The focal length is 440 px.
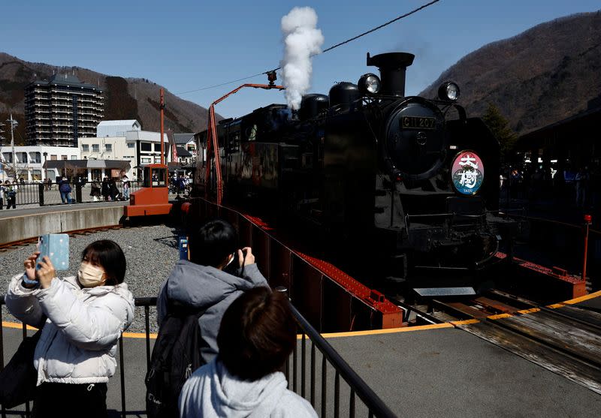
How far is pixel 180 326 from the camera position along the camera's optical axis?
227cm

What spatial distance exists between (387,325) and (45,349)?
4.12 m

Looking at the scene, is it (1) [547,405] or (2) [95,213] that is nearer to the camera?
(1) [547,405]

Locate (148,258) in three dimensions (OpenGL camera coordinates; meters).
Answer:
(-4.69, -1.53, -13.43)

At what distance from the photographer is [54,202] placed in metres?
25.6

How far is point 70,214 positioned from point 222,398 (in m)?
18.5

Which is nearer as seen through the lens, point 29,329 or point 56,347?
point 56,347

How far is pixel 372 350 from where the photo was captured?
4.90m

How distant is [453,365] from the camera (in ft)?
15.1

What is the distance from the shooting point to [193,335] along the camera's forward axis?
2252 millimetres

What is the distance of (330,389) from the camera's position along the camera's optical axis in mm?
4191

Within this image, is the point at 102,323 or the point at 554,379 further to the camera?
the point at 554,379

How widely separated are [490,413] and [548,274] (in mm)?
4820

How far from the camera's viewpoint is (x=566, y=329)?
5773 millimetres

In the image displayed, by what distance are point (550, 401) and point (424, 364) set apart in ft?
3.80

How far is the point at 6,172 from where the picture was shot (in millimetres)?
71875

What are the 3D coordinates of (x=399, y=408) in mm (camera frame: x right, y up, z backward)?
(865, -1749, -3811)

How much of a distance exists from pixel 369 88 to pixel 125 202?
2159cm

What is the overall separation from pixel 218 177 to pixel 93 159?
73.6 metres

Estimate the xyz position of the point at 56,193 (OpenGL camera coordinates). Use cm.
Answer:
(-1930, 125, -3447)

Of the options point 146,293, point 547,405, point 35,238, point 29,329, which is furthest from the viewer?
point 35,238

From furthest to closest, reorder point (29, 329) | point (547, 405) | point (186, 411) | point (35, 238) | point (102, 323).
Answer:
point (35, 238) → point (29, 329) → point (547, 405) → point (102, 323) → point (186, 411)

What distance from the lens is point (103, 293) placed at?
2.48 metres
